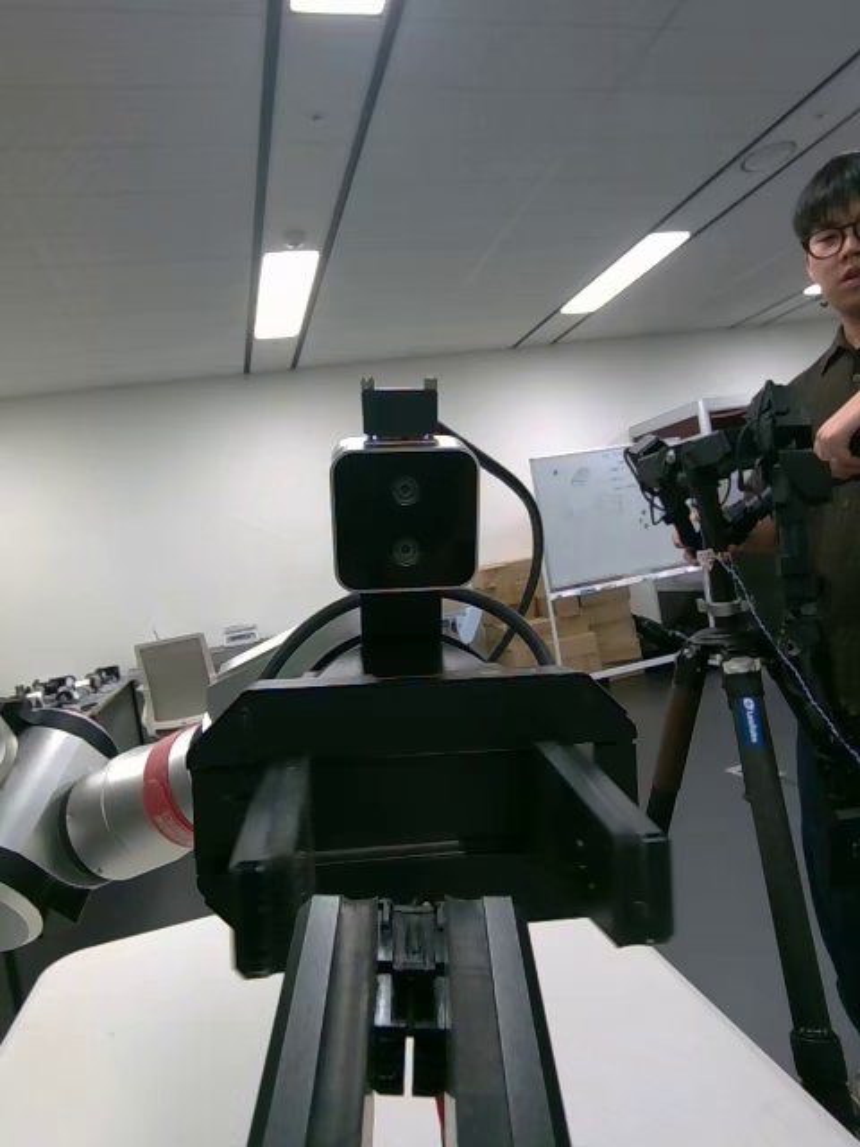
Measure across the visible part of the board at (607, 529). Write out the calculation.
Real span ≈ 88.9 cm
Opposite edges: (593, 450), (616, 577)
Span in pixels = √((616 - 593)² + (577 - 450)²) = 129 px
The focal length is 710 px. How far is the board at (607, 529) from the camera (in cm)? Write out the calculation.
Distance = focal length · real span / span in pixels = 710 · 88.9 / 129 = 489.3 cm
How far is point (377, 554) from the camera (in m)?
0.20
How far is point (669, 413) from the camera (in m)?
5.38
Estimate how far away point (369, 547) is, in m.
0.20
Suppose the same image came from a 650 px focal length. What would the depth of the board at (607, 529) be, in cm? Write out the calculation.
Distance = focal length · real span / span in pixels = 650 · 88.9 / 129 = 447.9 cm
